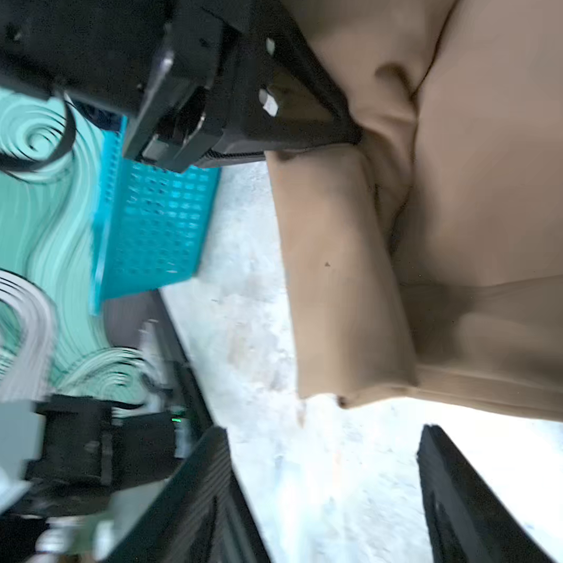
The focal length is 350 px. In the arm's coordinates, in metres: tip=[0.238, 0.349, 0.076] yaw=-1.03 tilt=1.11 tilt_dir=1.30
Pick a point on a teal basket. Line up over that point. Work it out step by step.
Teal basket: at (155, 205)
Going straight down, the gripper lands at: (470, 415)
Offset right in the image ≈ -0.284 m
Offset up in the image ≈ 0.149 m
Image right, in the arm's axes = (cos(yaw), sin(yaw)) = (cos(-1.03), sin(-1.03)) = (0.515, -0.857)
Image up, in the arm's axes = (-sin(yaw), cos(yaw)) = (0.857, 0.515)
Move = offset right · image right + offset up · image up = -0.284 · (0.515, -0.857) + 0.149 · (0.857, 0.515) = (-0.019, 0.320) m
Target = tip + move = (0.238, 0.349) + (-0.019, 0.320) = (0.219, 0.669) m
Distance to move = √((-0.019)² + 0.320²) = 0.321 m
Lined up before moving (within 0.02 m)? 0.321 ≥ 0.02, so no
